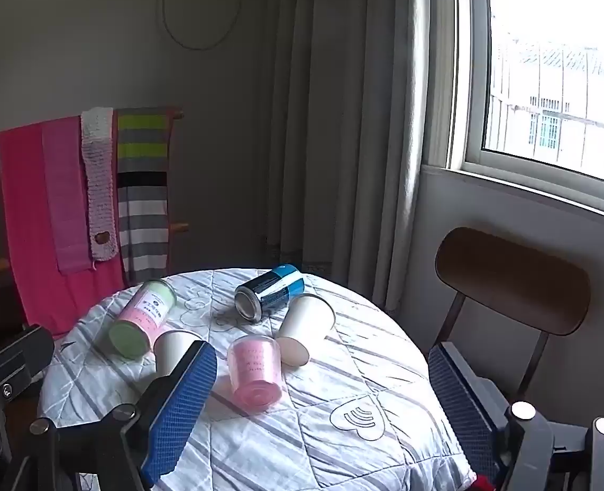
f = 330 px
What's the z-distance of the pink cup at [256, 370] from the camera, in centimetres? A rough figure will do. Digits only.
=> 32
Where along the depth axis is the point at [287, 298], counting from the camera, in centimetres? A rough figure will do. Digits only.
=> 53
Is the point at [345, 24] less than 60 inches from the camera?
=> Yes
